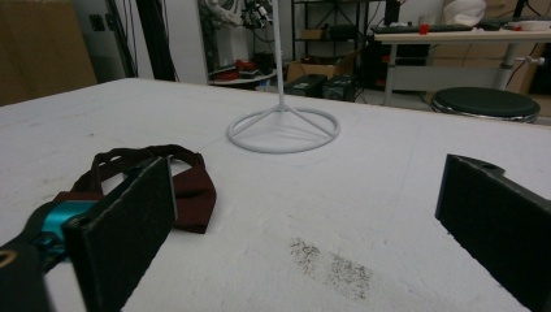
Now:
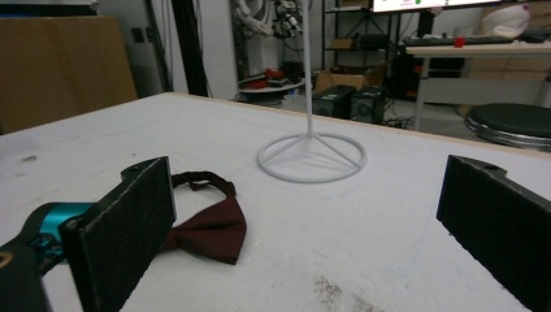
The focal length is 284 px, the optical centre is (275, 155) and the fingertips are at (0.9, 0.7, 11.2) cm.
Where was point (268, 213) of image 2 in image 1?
[239, 183]
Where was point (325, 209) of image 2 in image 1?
[299, 176]
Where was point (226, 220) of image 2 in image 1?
[193, 188]
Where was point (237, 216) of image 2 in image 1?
[205, 184]
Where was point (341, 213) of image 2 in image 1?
[315, 179]
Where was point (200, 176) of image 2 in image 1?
[166, 150]
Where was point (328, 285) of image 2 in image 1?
[304, 246]
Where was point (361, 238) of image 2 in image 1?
[338, 200]
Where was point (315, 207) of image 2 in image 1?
[288, 174]
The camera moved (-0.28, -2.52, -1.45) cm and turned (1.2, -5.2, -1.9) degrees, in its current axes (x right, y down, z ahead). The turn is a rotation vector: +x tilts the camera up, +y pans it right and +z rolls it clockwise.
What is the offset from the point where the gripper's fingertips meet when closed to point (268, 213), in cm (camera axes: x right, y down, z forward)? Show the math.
Same point in image 1: (239, 183)
Lens distortion: small
Without the rotation = (239, 183) rotated by (-1.2, 5.2, 1.9) degrees = (264, 188)
Parallax in y = 188 − 213 = -25 px
Pixels from centre = 188 − 155 = 33 px
Depth = (focal length × move down − pixels from centre × move ahead) ÷ parallax = (284 × (-2.52) − 33 × (-1.45)) ÷ (-25) = (-715.68 − (-47.85)) ÷ (-25) = -667.83 ÷ (-25) = 26.7 cm
Right of the camera = (x − centre x) × depth ÷ focal length = (268 − 275) × 26.7 ÷ 284 = -0.7 cm
Down from the camera = (y − centre y) × depth ÷ focal length = (213 − 155) × 26.7 ÷ 284 = 5.5 cm
From the fingertips = (right, down, depth) − fingertips = (-0.7, 5.5, 26.7) − (0.9, 0.7, 11.2) = (-1.6, 4.8, 15.5) cm
Would the fingertips close on that exact spot? no
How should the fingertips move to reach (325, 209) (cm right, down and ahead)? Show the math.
Same point in image 1: (299, 176)
Lens distortion: small
Without the rotation = (299, 176) rotated by (-1.2, 5.2, 1.9) degrees = (324, 184)
Parallax in y = 184 − 209 = -25 px
Pixels from centre = 184 − 155 = 29 px
Depth = (focal length × move down − pixels from centre × move ahead) ÷ parallax = (284 × (-2.52) − 29 × (-1.45)) ÷ (-25) = (-715.68 − (-42.05)) ÷ (-25) = -673.63 ÷ (-25) = 26.9 cm
Right of the camera = (x − centre x) × depth ÷ focal length = (325 − 275) × 26.9 ÷ 284 = 4.7 cm
Down from the camera = (y − centre y) × depth ÷ focal length = (209 − 155) × 26.9 ÷ 284 = 5.1 cm
From the fingertips = (right, down, depth) − fingertips = (4.7, 5.1, 26.9) − (0.9, 0.7, 11.2) = (3.8, 4.4, 15.7) cm
Would the fingertips close on that exact spot? no
